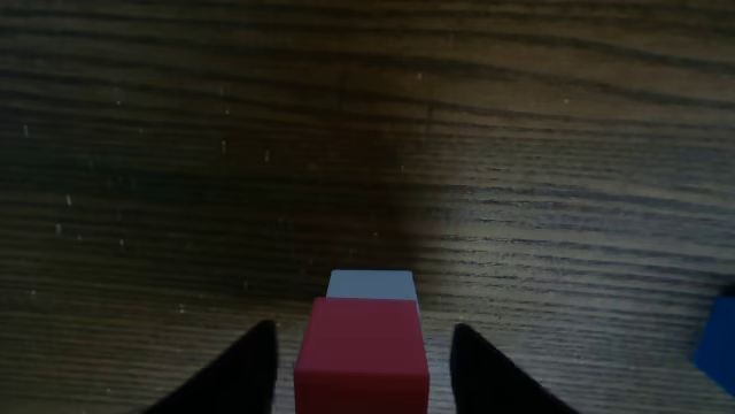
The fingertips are 1.1 inches off the work surface.
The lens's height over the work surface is 4.3 inches.
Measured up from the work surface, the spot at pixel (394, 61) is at 0.0 inches.
